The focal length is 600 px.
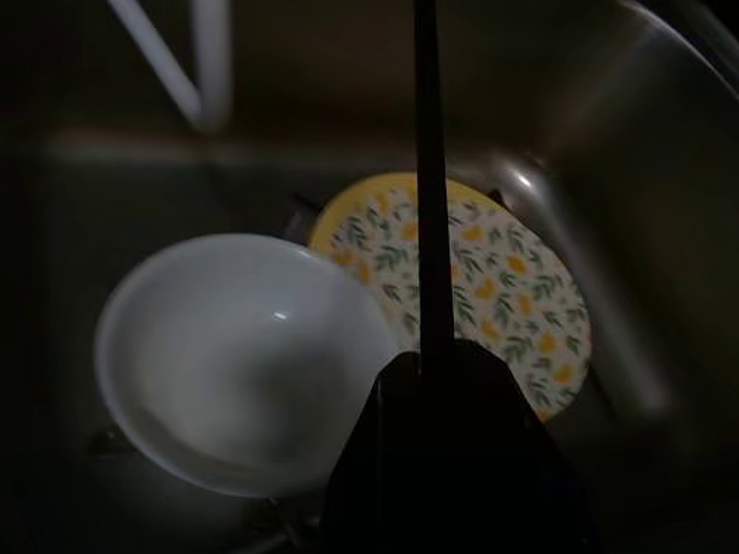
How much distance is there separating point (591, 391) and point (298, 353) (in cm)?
22.6

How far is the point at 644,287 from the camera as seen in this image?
1.519 ft

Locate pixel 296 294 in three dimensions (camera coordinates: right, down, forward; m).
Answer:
(-0.042, 0.009, 0.337)

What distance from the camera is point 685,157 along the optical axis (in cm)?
43.5

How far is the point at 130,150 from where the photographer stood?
0.38 m

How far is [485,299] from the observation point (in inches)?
16.72

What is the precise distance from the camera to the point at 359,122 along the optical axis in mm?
451

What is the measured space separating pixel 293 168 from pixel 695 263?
31.0 centimetres

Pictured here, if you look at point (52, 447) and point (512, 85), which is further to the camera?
point (512, 85)

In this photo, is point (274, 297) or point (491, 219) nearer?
point (274, 297)

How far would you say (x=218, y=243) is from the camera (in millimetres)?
321

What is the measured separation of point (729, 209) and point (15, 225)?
0.46 metres

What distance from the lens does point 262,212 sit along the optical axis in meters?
0.41

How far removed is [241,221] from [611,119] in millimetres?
304

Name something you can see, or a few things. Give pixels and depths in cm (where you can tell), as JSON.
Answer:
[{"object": "yellow floral plate", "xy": [507, 287], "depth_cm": 43.7}, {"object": "thin black chopstick", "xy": [426, 140]}, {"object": "white bowl", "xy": [235, 359], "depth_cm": 30.6}]

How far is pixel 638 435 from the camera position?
41.1cm

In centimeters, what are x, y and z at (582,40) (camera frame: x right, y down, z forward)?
(16.2, -18.1, 44.4)
